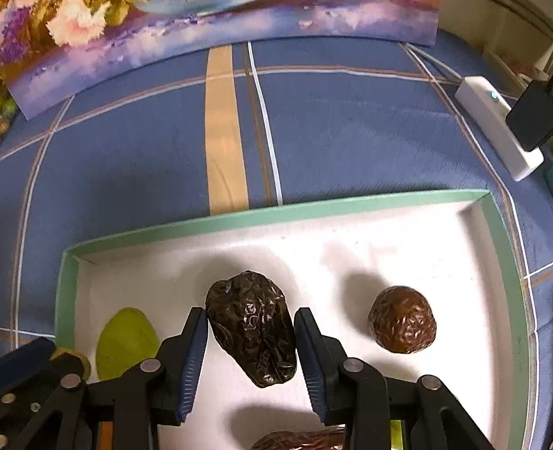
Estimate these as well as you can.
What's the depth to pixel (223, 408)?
12.5 centimetres
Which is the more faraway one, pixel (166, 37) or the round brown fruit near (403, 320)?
pixel (166, 37)
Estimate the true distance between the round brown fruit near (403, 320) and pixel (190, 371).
10.0 centimetres
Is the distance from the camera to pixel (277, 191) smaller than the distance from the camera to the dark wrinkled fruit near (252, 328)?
no
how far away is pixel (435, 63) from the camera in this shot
24.9 centimetres
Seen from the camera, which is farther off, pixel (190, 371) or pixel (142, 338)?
pixel (142, 338)
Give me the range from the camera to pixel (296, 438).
10.1 centimetres
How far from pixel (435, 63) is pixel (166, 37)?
32.2 centimetres
